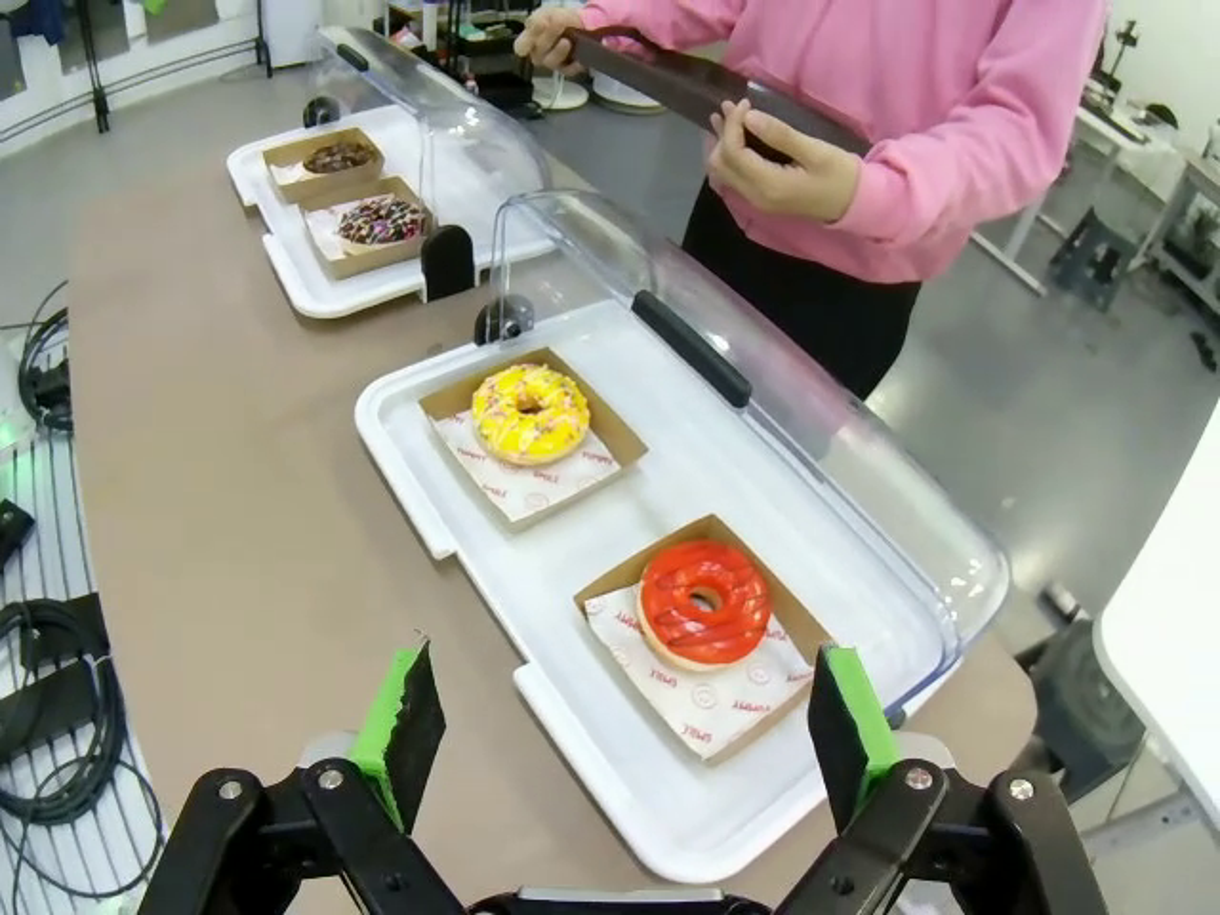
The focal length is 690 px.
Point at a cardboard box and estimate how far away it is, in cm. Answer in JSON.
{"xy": [345, 262], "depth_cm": 64.4}
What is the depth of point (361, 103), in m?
0.884
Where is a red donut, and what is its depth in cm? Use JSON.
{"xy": [706, 601], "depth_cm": 46.9}
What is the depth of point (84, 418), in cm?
52.0
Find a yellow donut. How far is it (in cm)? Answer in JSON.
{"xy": [530, 410], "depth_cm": 56.8}
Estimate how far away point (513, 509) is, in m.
0.516
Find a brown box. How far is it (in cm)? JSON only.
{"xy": [450, 401], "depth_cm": 55.9}
